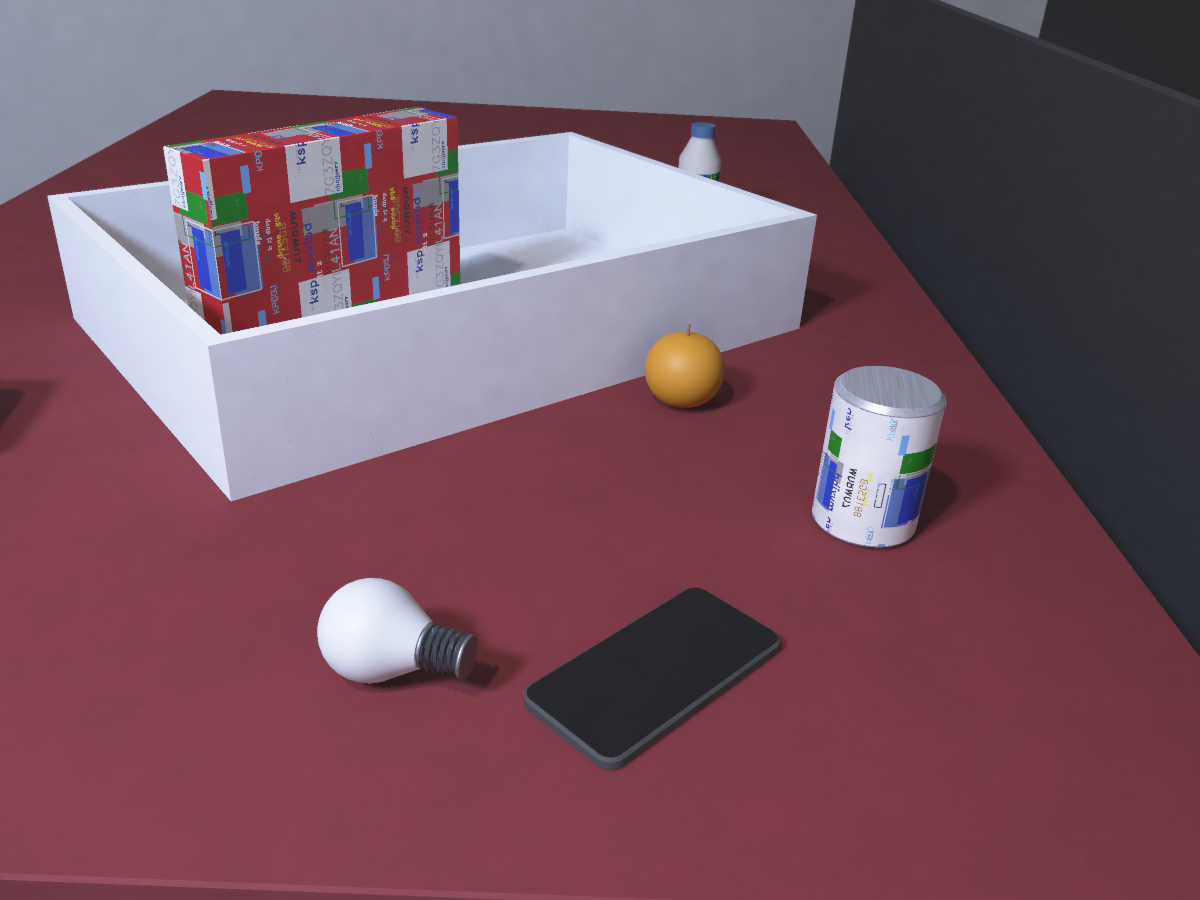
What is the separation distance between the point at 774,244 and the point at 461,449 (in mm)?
382

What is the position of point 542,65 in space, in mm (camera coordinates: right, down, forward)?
(-233, -1561, 4160)

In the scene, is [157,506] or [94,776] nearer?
[94,776]

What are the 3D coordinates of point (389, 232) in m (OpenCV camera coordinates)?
(-0.193, -0.200, 0.941)

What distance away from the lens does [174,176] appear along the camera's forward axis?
0.812 meters

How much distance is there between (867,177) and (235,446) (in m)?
1.354

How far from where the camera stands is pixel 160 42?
3.462 meters

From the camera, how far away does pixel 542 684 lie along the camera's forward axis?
22.37 inches

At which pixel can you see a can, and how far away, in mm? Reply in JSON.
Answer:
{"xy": [877, 455], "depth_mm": 676}

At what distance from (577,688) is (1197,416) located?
539 millimetres

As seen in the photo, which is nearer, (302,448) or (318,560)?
(318,560)

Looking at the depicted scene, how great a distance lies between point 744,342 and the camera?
40.06 inches

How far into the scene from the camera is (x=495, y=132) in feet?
5.850

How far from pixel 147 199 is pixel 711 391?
57.1cm

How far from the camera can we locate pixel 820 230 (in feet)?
4.499

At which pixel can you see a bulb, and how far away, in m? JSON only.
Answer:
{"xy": [388, 635], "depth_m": 0.544}

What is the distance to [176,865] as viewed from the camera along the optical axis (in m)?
0.465

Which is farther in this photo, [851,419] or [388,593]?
[851,419]

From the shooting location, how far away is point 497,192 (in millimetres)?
1225
